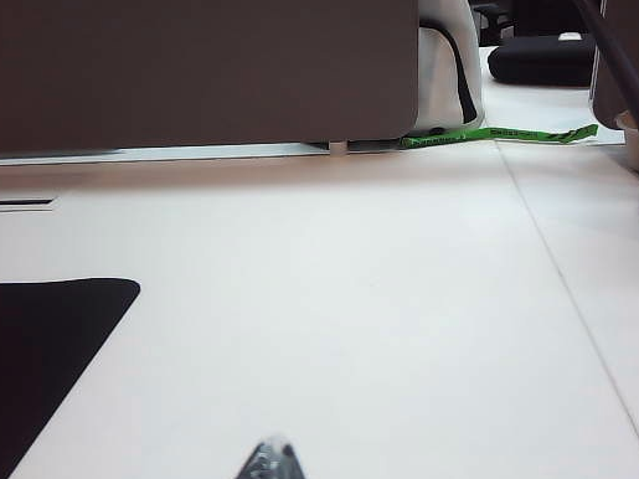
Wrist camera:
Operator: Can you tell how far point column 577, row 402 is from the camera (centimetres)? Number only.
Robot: 31.9
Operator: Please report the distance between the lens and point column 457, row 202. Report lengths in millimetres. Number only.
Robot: 564
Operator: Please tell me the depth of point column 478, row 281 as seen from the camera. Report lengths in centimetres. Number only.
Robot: 43.7
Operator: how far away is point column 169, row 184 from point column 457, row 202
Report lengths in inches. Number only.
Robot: 13.3
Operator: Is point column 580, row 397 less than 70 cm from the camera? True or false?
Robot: true
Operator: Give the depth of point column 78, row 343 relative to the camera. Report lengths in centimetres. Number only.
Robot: 40.4
